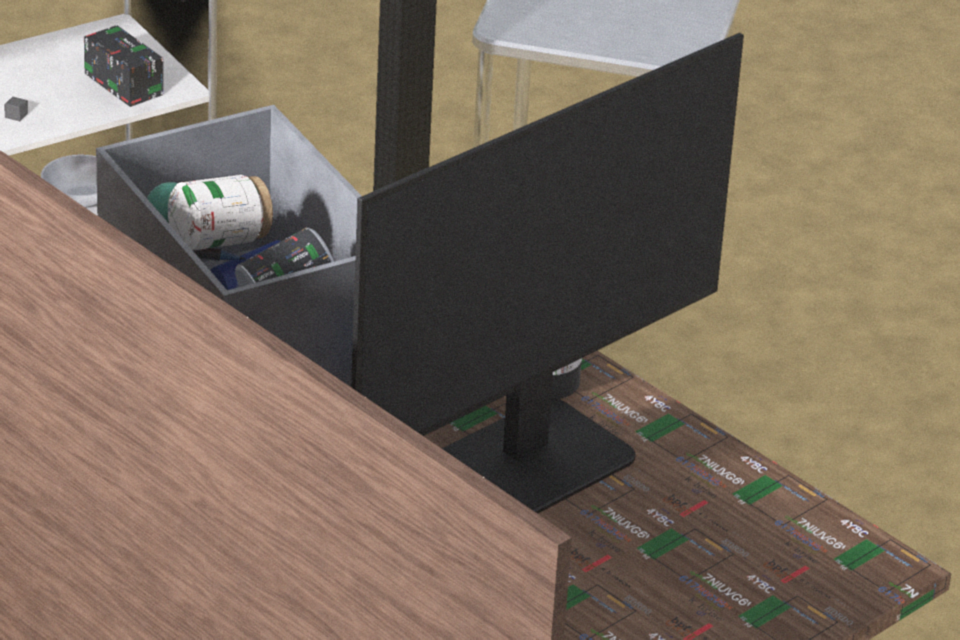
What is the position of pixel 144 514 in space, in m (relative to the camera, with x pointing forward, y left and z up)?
(4.203, 0.405, -0.235)

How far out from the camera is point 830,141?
22.528ft

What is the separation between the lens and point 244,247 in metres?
4.76

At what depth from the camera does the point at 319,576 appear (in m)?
3.96

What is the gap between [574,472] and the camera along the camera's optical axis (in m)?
4.37

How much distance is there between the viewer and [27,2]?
7.17m

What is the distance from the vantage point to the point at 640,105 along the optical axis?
4209 mm

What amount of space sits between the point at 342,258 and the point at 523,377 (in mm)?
390

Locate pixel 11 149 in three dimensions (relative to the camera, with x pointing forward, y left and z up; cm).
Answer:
(558.5, 75.2, 27.4)

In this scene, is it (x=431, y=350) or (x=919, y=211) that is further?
(x=919, y=211)

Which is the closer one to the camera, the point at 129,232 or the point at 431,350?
the point at 431,350

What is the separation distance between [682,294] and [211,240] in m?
0.61

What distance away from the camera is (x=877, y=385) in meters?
6.19

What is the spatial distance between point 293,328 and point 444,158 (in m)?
2.40

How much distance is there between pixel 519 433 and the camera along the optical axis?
436.5 centimetres

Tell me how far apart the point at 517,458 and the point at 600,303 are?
0.740 feet

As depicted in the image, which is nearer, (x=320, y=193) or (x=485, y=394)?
(x=485, y=394)
